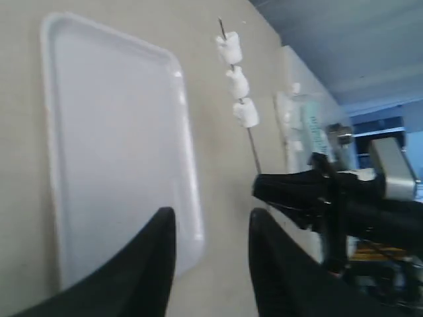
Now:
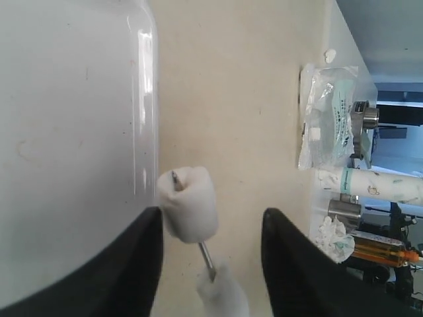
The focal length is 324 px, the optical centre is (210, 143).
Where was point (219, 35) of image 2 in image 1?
[214, 75]
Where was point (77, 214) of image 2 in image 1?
[160, 171]
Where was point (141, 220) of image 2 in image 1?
on the gripper
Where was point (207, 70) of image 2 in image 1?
[212, 96]
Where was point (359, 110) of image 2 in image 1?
[333, 130]
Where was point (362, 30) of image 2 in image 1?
[320, 68]
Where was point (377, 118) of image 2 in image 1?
[350, 134]
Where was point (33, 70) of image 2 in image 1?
[133, 93]
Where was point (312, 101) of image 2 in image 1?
[289, 120]
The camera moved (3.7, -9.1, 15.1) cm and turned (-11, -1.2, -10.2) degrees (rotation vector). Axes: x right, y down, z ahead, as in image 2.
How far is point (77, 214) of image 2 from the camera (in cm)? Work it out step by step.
Match in image 1: (160, 171)
Lens distortion: small
Without the rotation = (160, 171) rotated by (11, 1.2, 10.2) degrees = (168, 100)
Disparity in y = 100 - 214 = -114 px
Pixels from centre = 100 - 143 = -43 px
Depth = (focal length × move down - pixels from centre × move ahead) / disparity = (324 × (-9.1) - (-43) × 15.1) / (-114) = (-2948.4 - (-649.3)) / (-114) = -2299.1 / (-114) = 20.2 cm
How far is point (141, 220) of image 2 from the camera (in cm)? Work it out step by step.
Match in image 1: it moves with the camera, so can't triangulate
Estimated depth ≈ 10.4 cm
